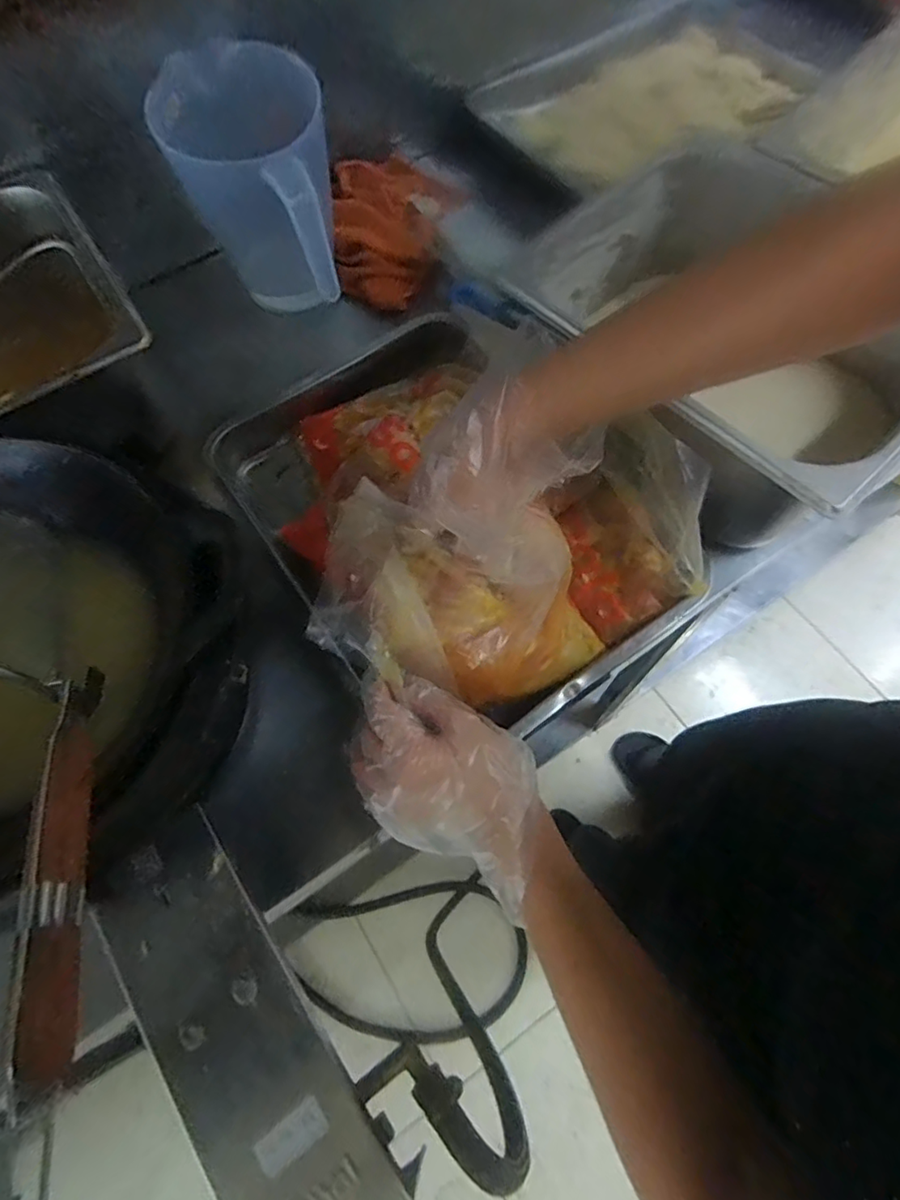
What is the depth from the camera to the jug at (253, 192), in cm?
56.3
